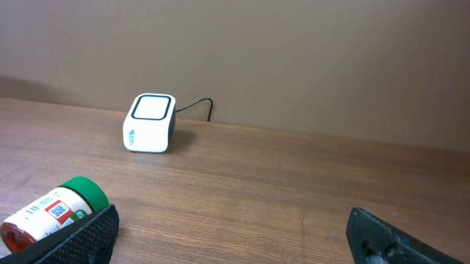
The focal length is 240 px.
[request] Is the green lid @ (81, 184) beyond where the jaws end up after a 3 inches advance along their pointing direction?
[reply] yes
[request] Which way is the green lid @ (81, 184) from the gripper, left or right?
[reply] left
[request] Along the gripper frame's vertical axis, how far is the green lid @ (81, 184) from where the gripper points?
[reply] down: 4.2 inches
